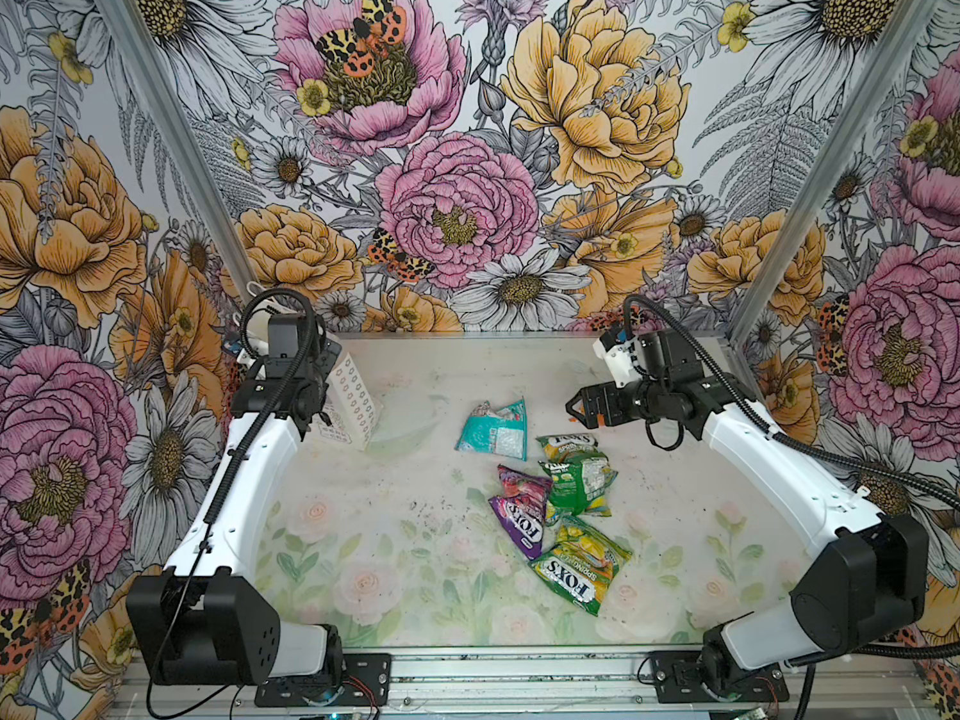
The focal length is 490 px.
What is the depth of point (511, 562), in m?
0.875
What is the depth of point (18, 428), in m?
0.591
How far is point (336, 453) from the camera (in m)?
1.019
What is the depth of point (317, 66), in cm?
81.5
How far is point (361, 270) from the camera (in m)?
1.129
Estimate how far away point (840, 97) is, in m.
0.853
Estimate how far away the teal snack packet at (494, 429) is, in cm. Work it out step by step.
Edges: (460, 429), (529, 429)
Physical size ≈ 14.4 cm
Size in the image = 529 - 460 = 69 px
Depth = focal length · physical size / size in the image = 490 · 14.4 / 69 = 102.3 cm
